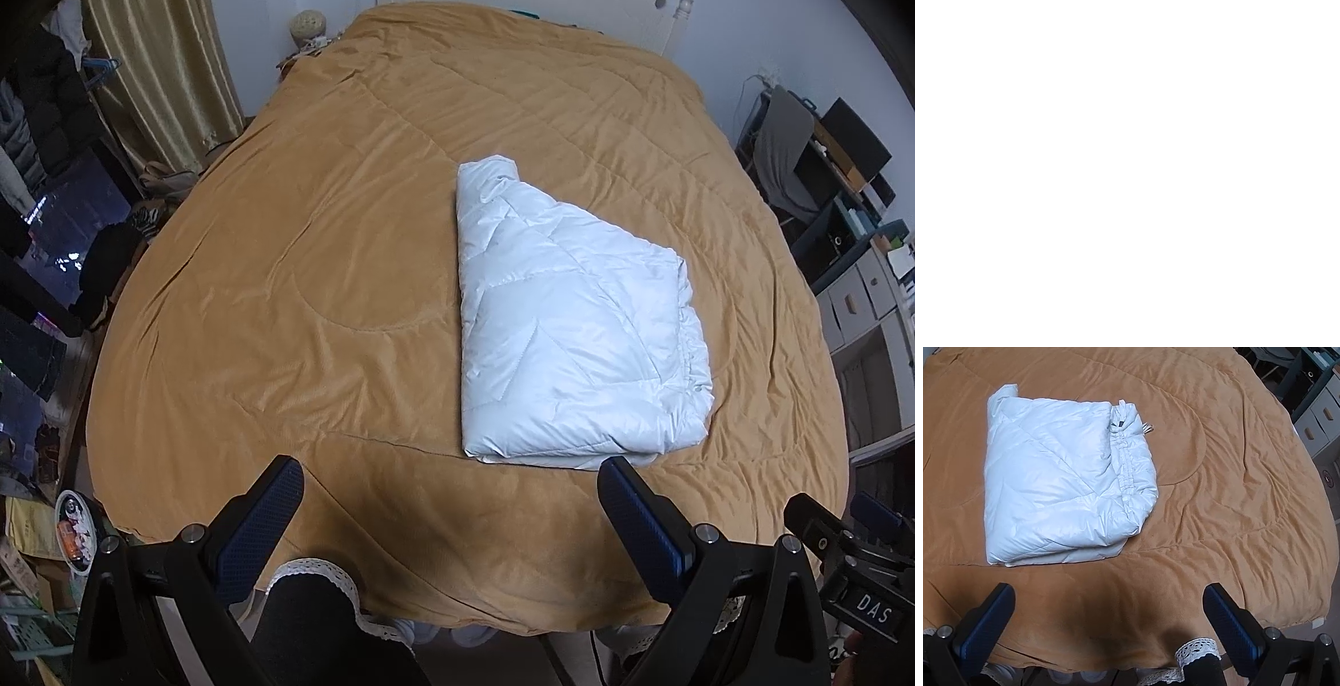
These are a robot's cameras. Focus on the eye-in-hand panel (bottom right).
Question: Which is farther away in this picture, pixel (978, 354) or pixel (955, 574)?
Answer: pixel (978, 354)

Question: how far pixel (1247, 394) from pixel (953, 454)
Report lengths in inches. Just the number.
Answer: 35.8

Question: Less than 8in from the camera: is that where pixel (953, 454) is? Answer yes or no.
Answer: no

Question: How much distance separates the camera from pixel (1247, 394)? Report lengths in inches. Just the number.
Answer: 23.5

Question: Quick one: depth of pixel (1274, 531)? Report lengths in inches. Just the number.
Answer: 17.8

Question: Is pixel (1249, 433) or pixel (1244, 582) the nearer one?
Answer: pixel (1244, 582)

